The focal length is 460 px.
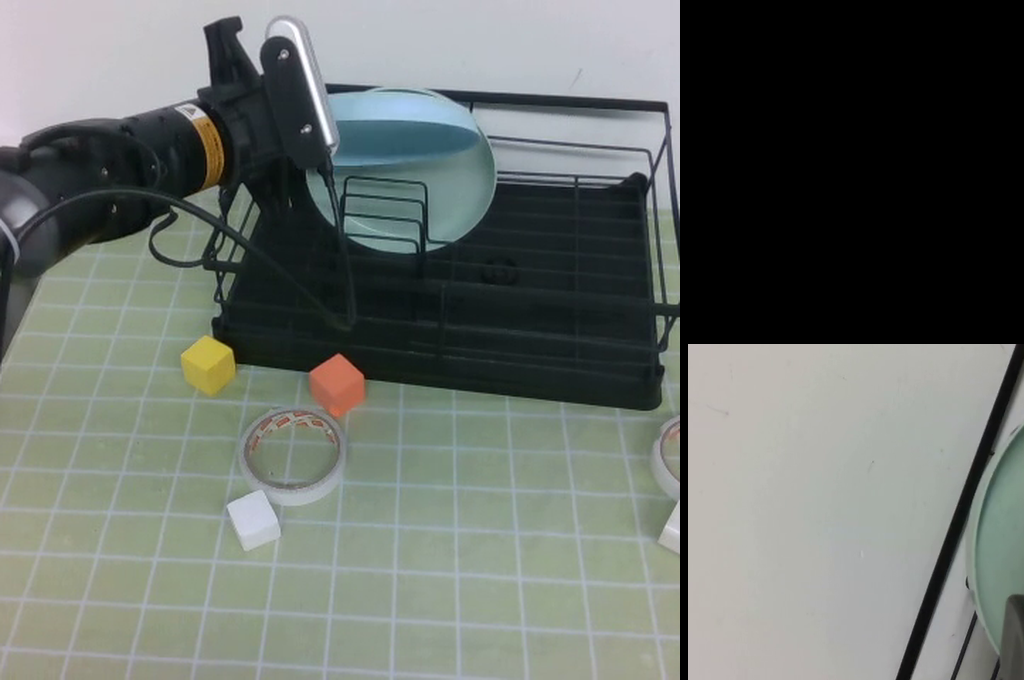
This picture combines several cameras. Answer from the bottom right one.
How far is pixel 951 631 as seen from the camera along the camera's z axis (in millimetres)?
414

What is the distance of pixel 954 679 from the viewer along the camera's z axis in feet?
1.391

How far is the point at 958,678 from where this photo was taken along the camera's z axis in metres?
0.426

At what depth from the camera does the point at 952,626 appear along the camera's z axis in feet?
1.356
